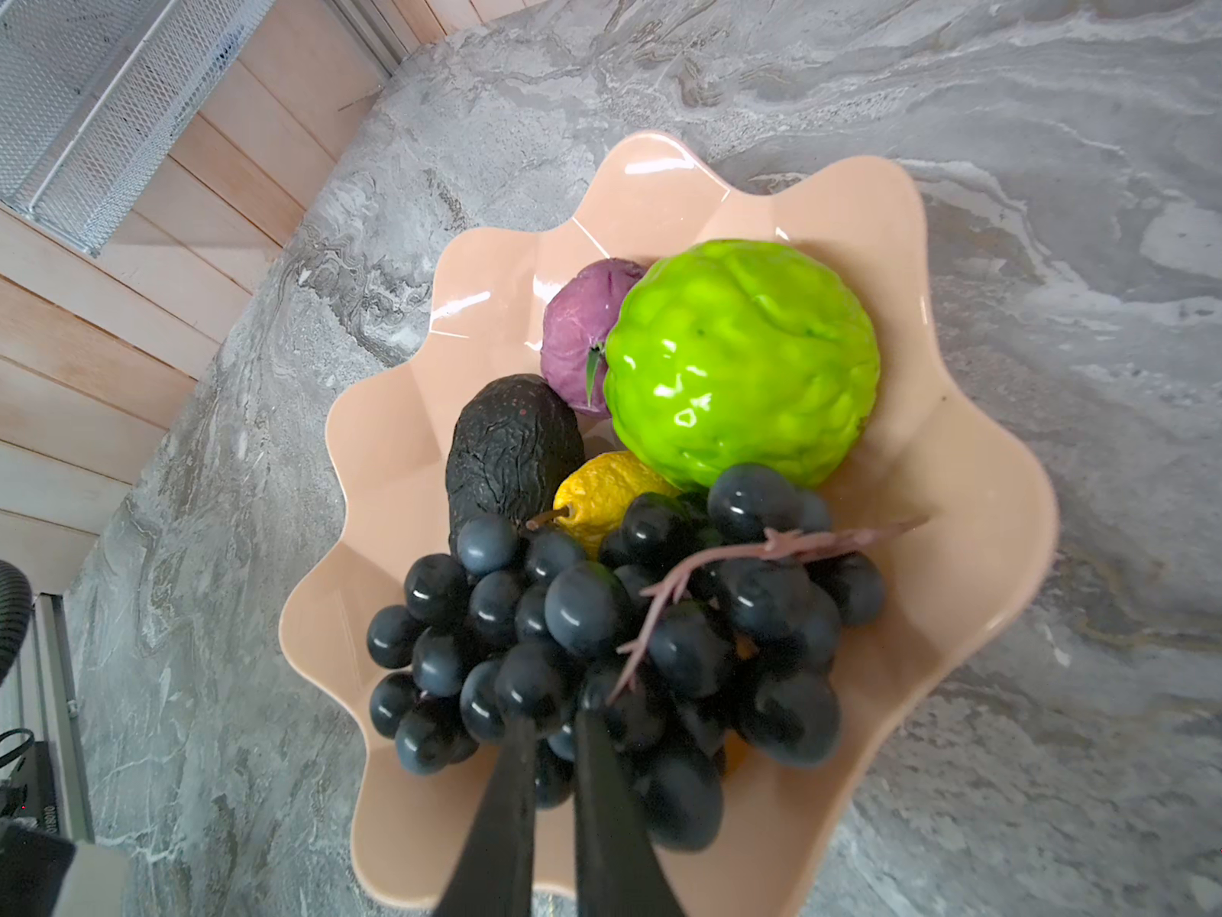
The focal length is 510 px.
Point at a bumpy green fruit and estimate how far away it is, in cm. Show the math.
Position in the image: (739, 348)
Endpoints: (610, 366), (879, 360)
Apparent size = sqrt((879 - 610)^2 + (366 - 360)^2) = 269 px
Physical size: about 7.0 cm
Distance from the camera = focal length * physical size / apparent size = 510 * 7.0 / 269 = 13.3 cm
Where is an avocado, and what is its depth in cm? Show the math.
Position in the image: (515, 434)
Endpoints: (446, 472), (578, 429)
Apparent size = sqrt((578 - 446)^2 + (472 - 429)^2) = 139 px
Physical size: about 5.5 cm
Distance from the camera = focal length * physical size / apparent size = 510 * 5.5 / 139 = 20.2 cm
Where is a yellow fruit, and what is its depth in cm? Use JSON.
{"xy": [612, 479], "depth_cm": 16.6}
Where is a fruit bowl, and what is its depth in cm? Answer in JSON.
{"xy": [932, 463], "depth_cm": 12.3}
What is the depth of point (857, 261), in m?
0.15
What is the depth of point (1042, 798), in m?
0.13
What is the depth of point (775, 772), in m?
0.12
